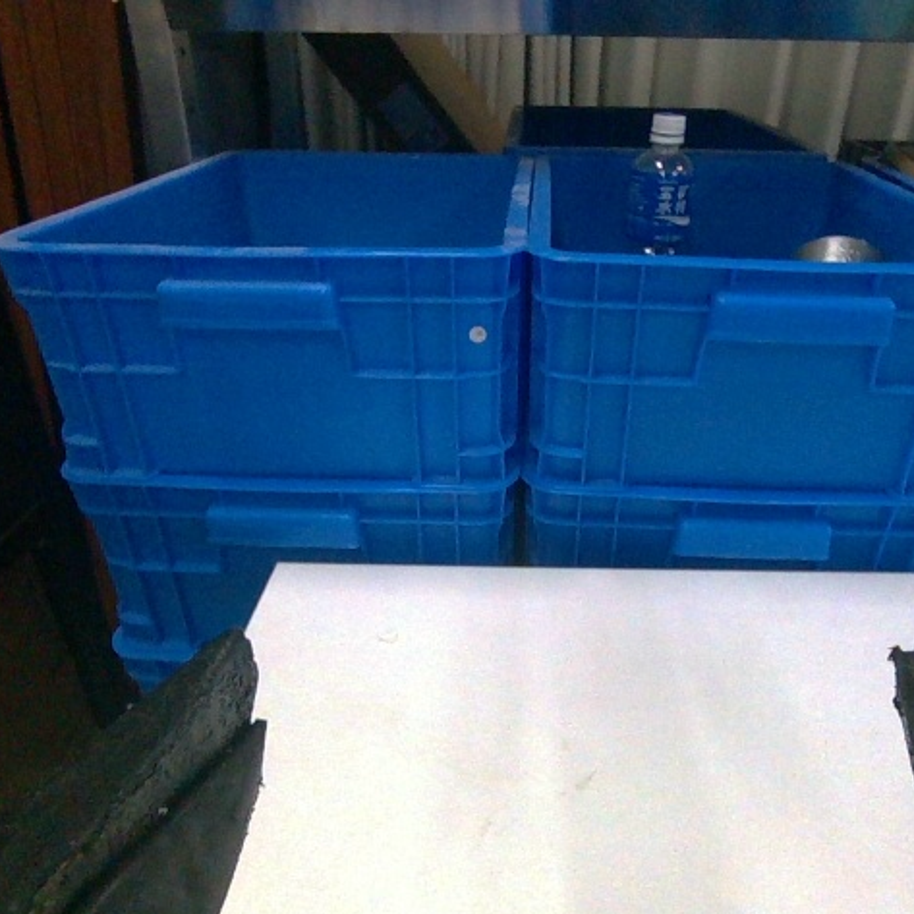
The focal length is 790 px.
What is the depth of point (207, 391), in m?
0.486
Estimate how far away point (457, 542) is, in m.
0.542
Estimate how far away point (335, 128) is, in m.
1.286
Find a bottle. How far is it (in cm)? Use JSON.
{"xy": [657, 184], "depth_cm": 72.8}
